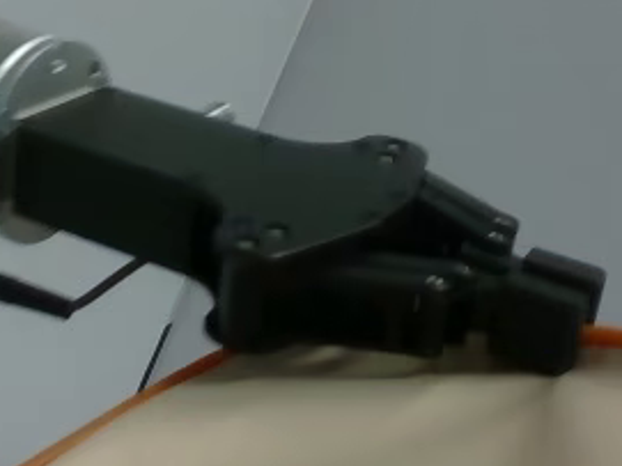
The range from the camera to pixel [290, 56] is 98 cm.
The range from the camera to pixel [574, 143] is 78 cm.
The range from the camera to pixel [306, 322] is 31 cm.
The range from the camera to pixel [494, 260] is 32 cm.
The range from the camera to pixel [549, 127] is 80 cm.
The range from the camera to pixel [58, 409] is 94 cm.
